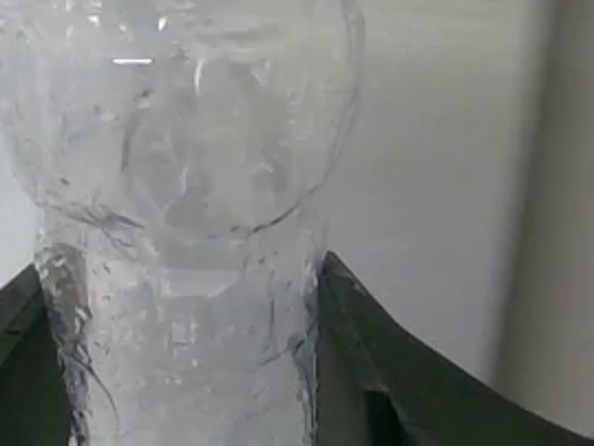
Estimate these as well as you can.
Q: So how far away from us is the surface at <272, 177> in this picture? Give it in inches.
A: 5.9 inches
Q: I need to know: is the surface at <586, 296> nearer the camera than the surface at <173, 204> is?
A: no
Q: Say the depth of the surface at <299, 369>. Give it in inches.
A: 5.9 inches
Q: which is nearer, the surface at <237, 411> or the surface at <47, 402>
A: the surface at <47, 402>
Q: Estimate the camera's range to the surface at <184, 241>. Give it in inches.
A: 5.6 inches
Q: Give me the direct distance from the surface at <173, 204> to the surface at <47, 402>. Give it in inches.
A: 1.6 inches
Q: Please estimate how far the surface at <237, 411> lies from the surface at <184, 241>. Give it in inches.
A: 1.2 inches
